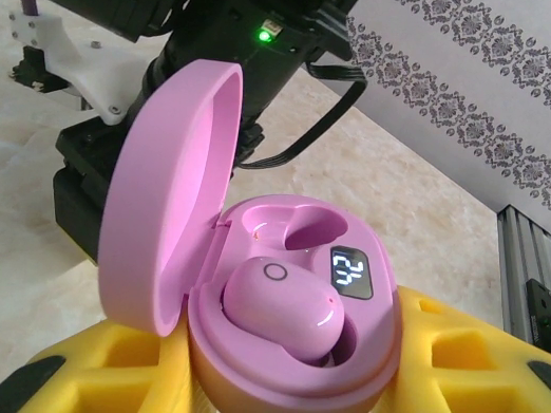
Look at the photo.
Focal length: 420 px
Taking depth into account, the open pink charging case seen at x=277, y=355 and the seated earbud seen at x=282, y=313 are 0.6 cm apart.
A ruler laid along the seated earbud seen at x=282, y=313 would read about 2.1 cm.
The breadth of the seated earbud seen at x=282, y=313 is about 1.4 cm.
